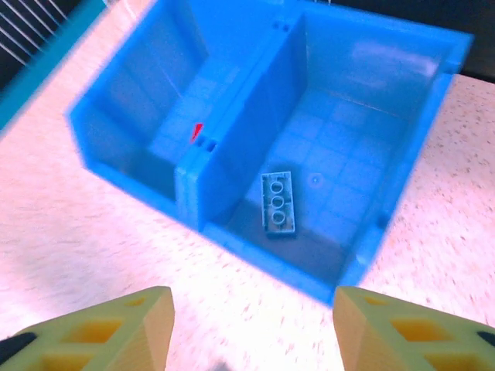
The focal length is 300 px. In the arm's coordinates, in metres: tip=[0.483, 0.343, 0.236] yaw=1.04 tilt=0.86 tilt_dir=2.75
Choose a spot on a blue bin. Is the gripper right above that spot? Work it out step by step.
Blue bin: at (323, 93)
Where the gripper would land: (290, 309)
Gap right in the picture: about 0.056 m
Gap up in the picture: about 0.245 m
Picture right, in the arm's axes = (cos(yaw), sin(yaw)) = (cos(1.04), sin(1.04)) = (0.506, 0.862)
Picture up, in the arm's axes = (-sin(yaw), cos(yaw)) = (-0.862, 0.506)
Move = gap right * picture right + gap up * picture up = 0.056 * (0.506, 0.862) + 0.245 * (-0.862, 0.506) = (-0.183, 0.172) m
Goal = tip + move = (0.483, 0.343) + (-0.183, 0.172) = (0.300, 0.515) m
Length of the move = sqrt((-0.183)^2 + 0.172^2) = 0.251 m
Lined up (within 0.02 m)? 0.251 >= 0.02, so no
